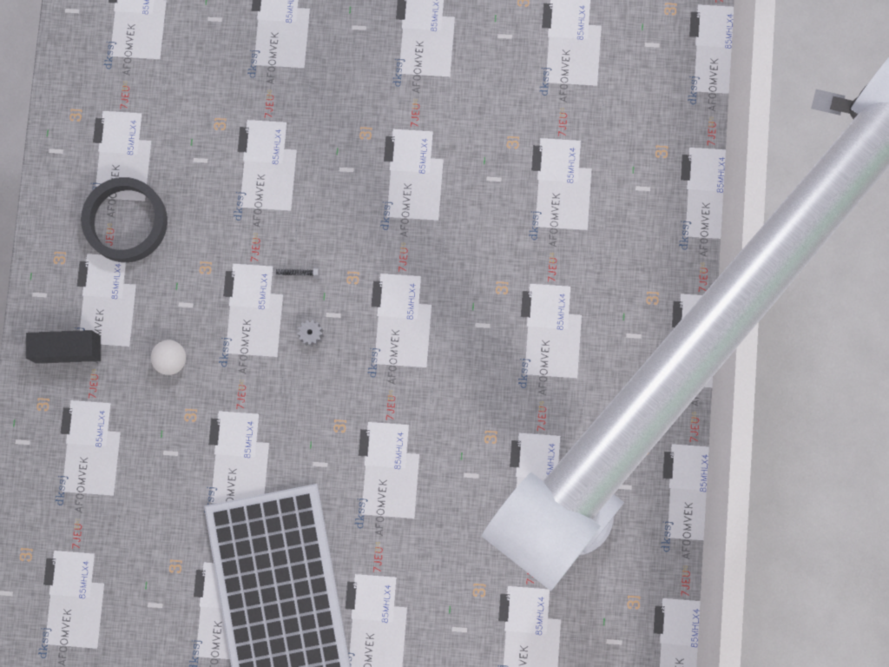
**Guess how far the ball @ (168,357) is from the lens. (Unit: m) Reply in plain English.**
Seen from the camera, the ball @ (168,357) lies at a depth of 2.08 metres.

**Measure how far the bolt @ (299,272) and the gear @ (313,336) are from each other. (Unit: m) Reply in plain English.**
The segment joining the bolt @ (299,272) and the gear @ (313,336) has a length of 0.08 metres.

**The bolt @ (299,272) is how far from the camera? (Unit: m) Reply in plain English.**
In camera coordinates, the bolt @ (299,272) has a depth of 2.12 metres.

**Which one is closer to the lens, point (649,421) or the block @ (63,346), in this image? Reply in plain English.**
Between point (649,421) and the block @ (63,346), the one more in the foreground is point (649,421).

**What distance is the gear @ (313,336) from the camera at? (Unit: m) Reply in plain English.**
The distance from the camera to the gear @ (313,336) is 2.10 metres.

